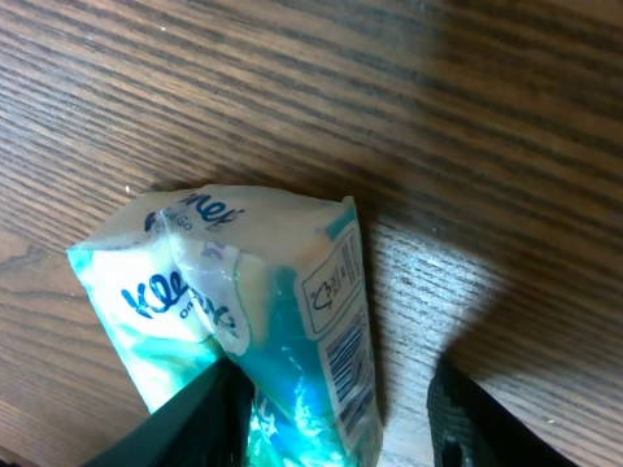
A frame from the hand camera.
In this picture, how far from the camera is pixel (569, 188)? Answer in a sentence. That's 6.4cm.
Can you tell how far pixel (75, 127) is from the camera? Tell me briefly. Close to 9.7cm.
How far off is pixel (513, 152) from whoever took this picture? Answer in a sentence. The camera is 6.5cm from pixel (513, 152).
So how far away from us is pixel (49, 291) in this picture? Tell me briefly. Maybe 13.9cm.
